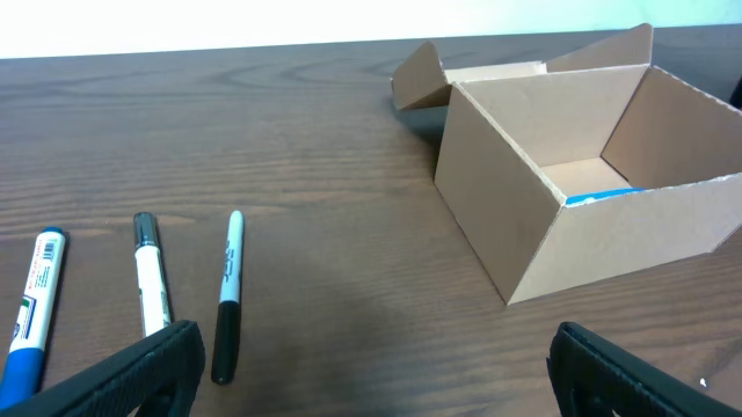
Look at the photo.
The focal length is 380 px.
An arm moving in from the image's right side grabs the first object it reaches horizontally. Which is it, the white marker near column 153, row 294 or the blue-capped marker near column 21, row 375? The white marker.
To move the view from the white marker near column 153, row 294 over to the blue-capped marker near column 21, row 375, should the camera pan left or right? Left.
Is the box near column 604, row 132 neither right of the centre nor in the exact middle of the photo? No.
